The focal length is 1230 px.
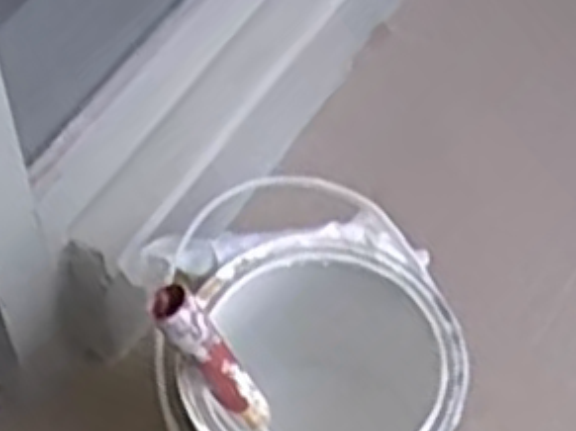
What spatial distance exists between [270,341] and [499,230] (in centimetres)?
20.4

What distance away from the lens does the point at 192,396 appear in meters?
0.70

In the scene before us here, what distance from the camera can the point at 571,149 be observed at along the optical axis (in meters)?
1.02

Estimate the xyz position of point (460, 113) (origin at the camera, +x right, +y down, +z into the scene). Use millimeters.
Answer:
(143, -85, 1033)

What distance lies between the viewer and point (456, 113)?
103.1 cm

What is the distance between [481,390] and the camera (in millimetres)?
918

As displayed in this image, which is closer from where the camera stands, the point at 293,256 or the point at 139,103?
the point at 293,256

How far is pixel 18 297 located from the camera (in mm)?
804

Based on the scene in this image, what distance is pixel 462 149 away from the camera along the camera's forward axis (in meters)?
1.02

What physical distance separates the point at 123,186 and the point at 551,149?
38.1 centimetres

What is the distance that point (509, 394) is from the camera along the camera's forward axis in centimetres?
92.1

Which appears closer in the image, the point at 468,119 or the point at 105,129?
the point at 105,129

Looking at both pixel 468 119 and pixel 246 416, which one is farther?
pixel 468 119

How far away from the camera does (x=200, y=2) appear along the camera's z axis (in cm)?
89.9

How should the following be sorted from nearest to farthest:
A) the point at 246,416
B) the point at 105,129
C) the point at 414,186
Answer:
the point at 246,416, the point at 105,129, the point at 414,186

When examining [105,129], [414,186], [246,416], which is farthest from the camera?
[414,186]

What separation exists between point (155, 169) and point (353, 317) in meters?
0.19

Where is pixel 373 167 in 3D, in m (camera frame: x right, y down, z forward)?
(0.069, -0.039, 1.006)

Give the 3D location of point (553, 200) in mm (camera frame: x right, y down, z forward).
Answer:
(212, -12, 1000)

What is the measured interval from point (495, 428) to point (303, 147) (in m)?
0.27

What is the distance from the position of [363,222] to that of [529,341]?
0.24 metres

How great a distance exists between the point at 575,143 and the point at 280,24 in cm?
26.7

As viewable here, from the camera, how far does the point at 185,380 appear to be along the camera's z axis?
0.70 m
